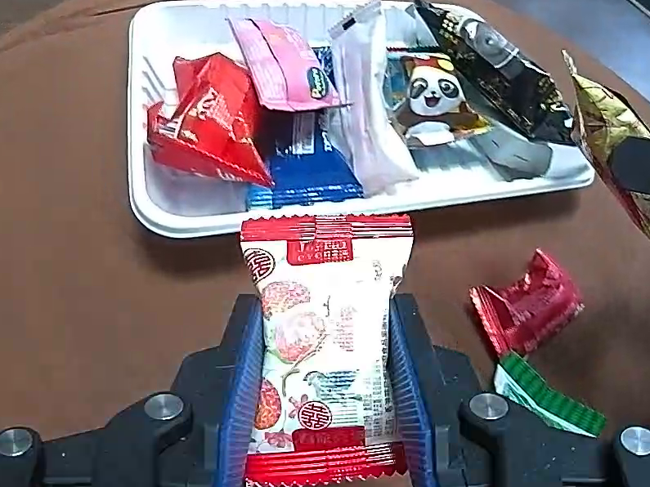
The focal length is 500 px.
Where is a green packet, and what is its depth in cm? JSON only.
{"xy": [519, 382], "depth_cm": 20.0}
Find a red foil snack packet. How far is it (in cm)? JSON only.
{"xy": [329, 276], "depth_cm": 11.3}
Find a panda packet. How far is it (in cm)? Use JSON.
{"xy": [428, 106], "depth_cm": 27.4}
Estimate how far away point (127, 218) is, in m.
0.239
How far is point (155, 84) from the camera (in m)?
0.277
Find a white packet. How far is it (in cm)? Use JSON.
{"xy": [360, 128], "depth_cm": 25.3}
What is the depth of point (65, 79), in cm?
29.8
